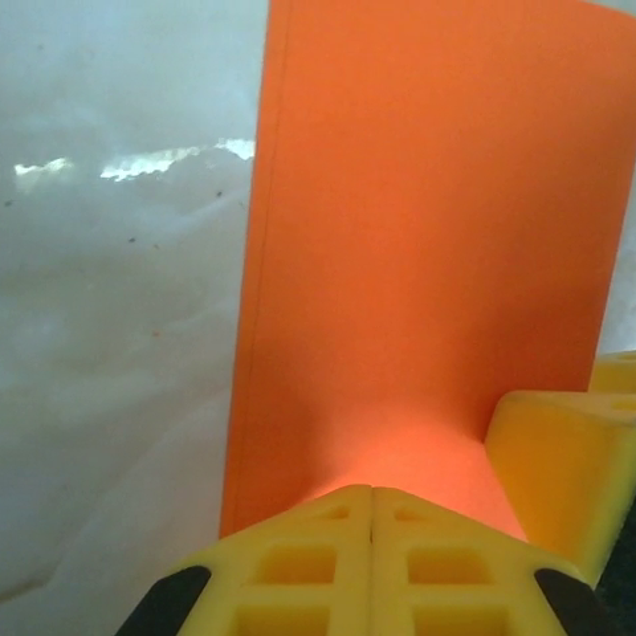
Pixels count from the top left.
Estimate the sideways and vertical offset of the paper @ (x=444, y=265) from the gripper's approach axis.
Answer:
0.015 metres right; 0.035 metres up.
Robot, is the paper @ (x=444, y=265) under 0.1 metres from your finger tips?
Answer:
Yes.
